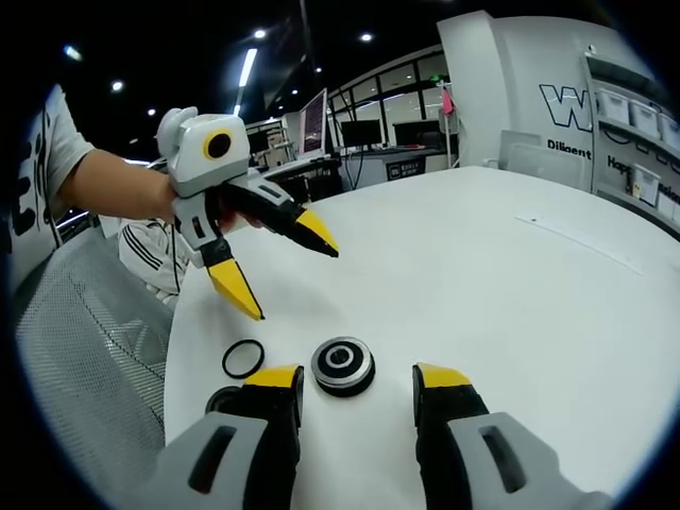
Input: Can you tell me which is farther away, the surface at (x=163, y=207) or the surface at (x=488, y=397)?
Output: surface at (x=163, y=207)
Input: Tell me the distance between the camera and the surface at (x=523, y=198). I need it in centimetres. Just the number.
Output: 42.4
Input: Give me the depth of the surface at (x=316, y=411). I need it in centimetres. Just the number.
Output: 12.4
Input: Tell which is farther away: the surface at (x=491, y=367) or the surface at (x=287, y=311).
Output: surface at (x=287, y=311)
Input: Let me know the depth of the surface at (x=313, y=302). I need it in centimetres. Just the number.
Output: 22.9
